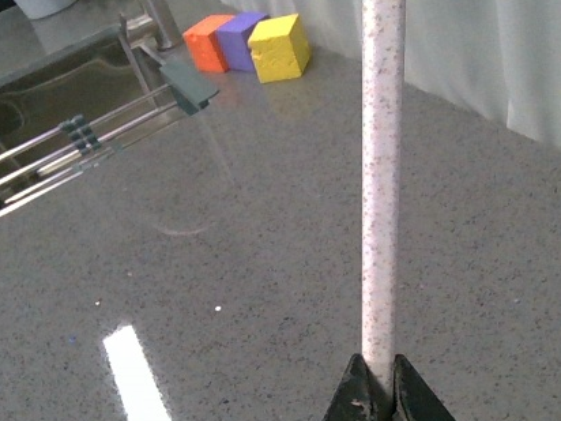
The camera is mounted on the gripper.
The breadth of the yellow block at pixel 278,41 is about 76 mm.
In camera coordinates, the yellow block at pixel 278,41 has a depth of 699 mm.
